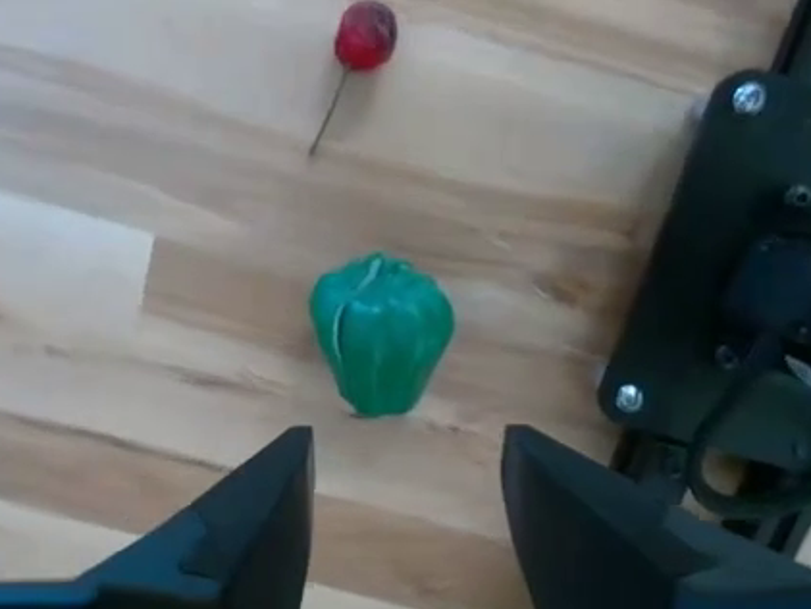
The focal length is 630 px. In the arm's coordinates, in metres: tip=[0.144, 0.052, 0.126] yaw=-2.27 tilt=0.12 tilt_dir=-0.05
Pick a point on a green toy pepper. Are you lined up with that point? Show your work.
Green toy pepper: pixel (380, 307)
Going straight down, the gripper lands at: (409, 325)
Error right in the picture ≈ -0.010 m
Error up in the picture ≈ 0.006 m
Picture right, in the arm's axes = (cos(yaw), sin(yaw)) = (cos(-2.27), sin(-2.27)) = (-0.644, -0.765)
Picture up, in the arm's axes = (-sin(yaw), cos(yaw)) = (0.765, -0.644)
Move = error right × picture right + error up × picture up = -0.010 × (-0.644, -0.765) + 0.006 × (0.765, -0.644) = (0.011, 0.004) m
New position = tip + move = (0.144, 0.052) + (0.011, 0.004) = (0.155, 0.056) m
Length of the move = √(0.011² + 0.004²) = 0.012 m
Lined up (within 0.02 m)? 0.012 < 0.02, so yes
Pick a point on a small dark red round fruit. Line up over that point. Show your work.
Small dark red round fruit: pixel (359, 47)
Going straight down, the gripper lands at: (409, 325)
Error right in the picture ≈ -0.019 m
Error up in the picture ≈ 0.090 m
Picture right, in the arm's axes = (cos(yaw), sin(yaw)) = (cos(-2.27), sin(-2.27)) = (-0.644, -0.765)
Picture up, in the arm's axes = (-sin(yaw), cos(yaw)) = (0.765, -0.644)
Move = error right × picture right + error up × picture up = -0.019 × (-0.644, -0.765) + 0.090 × (0.765, -0.644) = (0.081, -0.043) m
New position = tip + move = (0.144, 0.052) + (0.081, -0.043) = (0.225, 0.009) m
Length of the move = √(0.081² + (-0.043)²) = 0.092 m
Lined up to begin with (within 0.02 m)? 0.092 ≥ 0.02, so no
